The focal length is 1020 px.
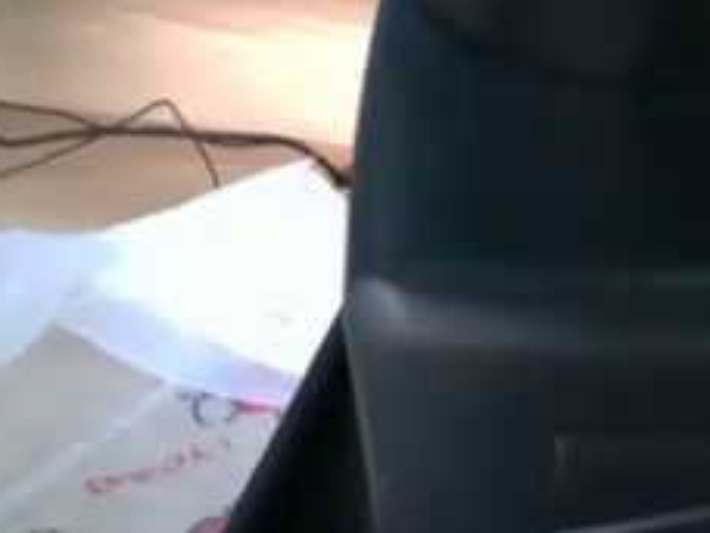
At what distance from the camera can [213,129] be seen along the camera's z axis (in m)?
0.759

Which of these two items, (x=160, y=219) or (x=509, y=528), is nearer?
(x=509, y=528)

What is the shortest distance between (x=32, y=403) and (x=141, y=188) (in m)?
0.238

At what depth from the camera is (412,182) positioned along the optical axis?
5.5cm

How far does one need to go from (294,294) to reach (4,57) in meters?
0.503

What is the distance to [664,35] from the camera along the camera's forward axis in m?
0.055

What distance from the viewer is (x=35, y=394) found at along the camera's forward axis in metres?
0.461

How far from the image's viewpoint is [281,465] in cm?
8.9

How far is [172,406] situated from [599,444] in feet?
1.356

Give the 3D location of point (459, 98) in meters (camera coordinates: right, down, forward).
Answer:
(0.006, -0.010, 0.059)

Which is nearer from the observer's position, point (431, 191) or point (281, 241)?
point (431, 191)

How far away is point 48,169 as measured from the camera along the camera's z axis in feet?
2.354

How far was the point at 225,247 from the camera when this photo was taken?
468 millimetres

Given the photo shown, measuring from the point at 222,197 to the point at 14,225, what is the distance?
0.221 metres

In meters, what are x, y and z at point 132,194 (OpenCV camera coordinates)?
(-0.133, -0.044, 0.661)

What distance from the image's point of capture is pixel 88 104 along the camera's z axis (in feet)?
2.722

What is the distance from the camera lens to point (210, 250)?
471mm

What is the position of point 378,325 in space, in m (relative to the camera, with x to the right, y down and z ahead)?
(0.001, 0.003, 0.051)

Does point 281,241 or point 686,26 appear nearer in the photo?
point 686,26

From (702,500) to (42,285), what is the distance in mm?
447
